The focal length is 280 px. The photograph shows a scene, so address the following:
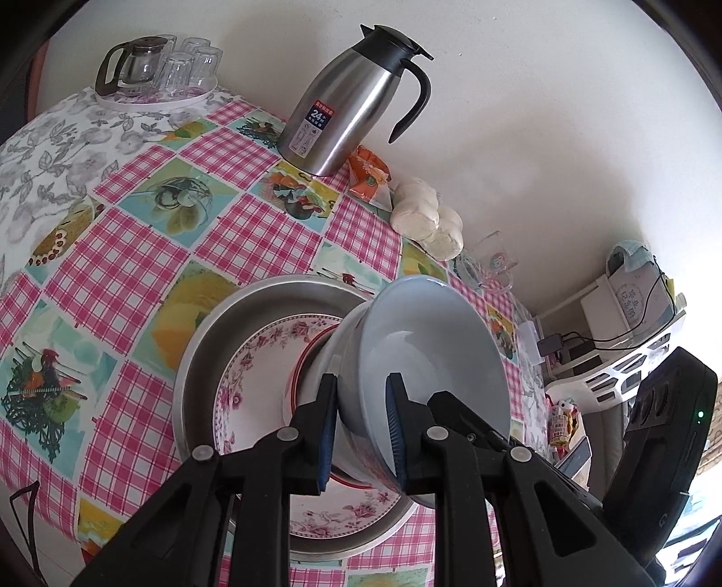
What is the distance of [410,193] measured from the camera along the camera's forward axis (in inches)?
17.82

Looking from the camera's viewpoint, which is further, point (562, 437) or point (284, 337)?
point (562, 437)

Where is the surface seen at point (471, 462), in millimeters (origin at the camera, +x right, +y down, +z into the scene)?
(30, 40, 62)

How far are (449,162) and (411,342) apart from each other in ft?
1.662

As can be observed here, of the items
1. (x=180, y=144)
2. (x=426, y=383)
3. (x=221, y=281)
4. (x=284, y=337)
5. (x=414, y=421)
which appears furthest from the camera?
(x=180, y=144)

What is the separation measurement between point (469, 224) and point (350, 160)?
13.05 inches

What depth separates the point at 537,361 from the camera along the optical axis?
586 millimetres

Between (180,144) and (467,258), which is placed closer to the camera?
(180,144)

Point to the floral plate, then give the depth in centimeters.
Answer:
[253, 375], 19.3 centimeters

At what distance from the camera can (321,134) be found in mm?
354

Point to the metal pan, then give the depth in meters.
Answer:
(203, 343), 0.162 meters

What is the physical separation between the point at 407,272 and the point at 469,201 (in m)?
0.294

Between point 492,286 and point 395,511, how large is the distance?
565 mm

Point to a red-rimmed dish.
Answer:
(300, 361)

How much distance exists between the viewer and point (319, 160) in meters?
0.396

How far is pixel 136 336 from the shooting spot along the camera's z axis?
0.178 meters

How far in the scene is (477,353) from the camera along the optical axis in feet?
0.530

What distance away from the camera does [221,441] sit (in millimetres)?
146

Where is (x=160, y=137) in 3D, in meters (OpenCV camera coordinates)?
(-0.291, -0.254, 0.266)

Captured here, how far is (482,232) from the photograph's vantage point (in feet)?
2.037
